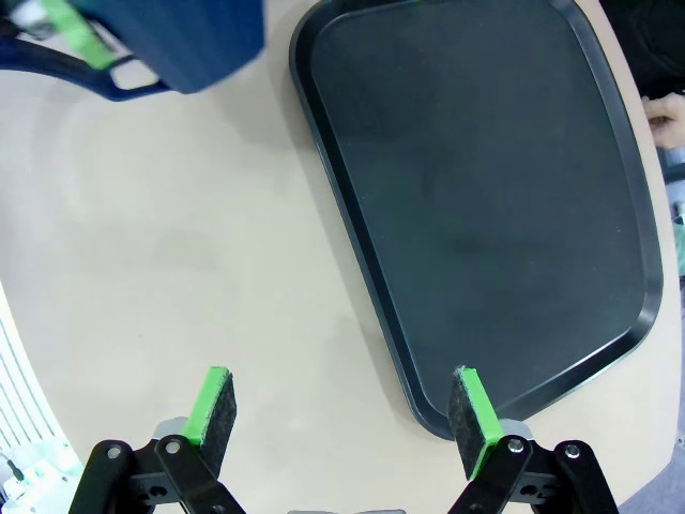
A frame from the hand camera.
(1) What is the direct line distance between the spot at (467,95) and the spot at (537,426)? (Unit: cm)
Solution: Estimated: 27.6cm.
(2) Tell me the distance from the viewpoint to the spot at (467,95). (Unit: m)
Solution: The depth is 0.250m.
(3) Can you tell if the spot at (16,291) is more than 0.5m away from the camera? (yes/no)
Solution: no
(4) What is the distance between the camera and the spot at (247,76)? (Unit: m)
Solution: It's about 0.237m away.
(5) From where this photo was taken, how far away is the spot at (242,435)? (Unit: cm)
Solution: Depth: 26.2cm.
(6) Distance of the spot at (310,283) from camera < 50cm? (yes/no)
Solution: yes
